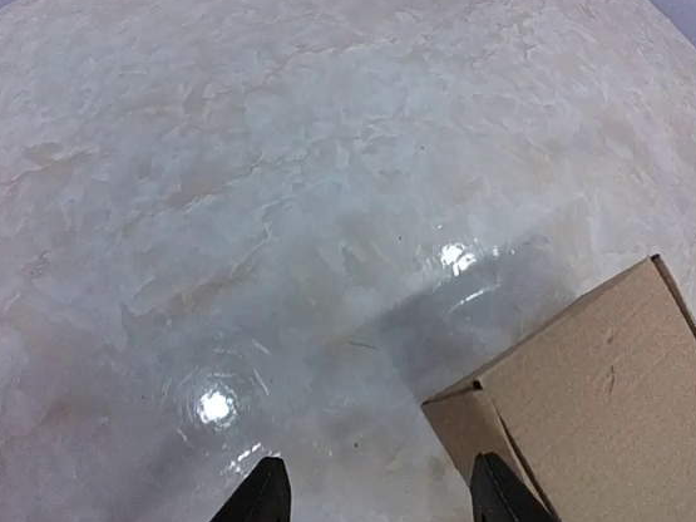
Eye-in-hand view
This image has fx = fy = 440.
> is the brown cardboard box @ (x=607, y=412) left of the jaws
Nope
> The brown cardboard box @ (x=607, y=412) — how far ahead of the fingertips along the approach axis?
Approx. 0.038 m
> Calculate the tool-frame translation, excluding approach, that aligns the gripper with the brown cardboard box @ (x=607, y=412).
Right: 0.085 m / down: 0.026 m
